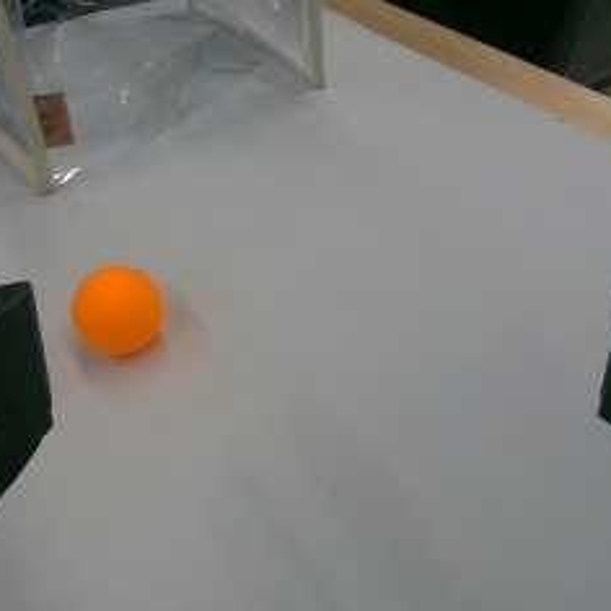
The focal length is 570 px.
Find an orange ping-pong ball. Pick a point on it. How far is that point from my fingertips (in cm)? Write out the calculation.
Where the fingertips would meet: at (328, 343), depth ≈ 11.2 cm
Orange ping-pong ball: at (117, 299), depth ≈ 23.7 cm
Forward = object depth − fingertip depth = 23.7 − 11.2 = 12.5 cm
Right of the fingertips ≈ -7.9 cm
Down from the fingertips ≈ -1.1 cm
Distance = √(forward² + right² + down²) = √(12.5² + (-7.9)² + (-1.1)²) = 14.8 cm
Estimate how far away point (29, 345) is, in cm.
8.2
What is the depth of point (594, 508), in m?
0.206
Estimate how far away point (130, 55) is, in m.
0.478
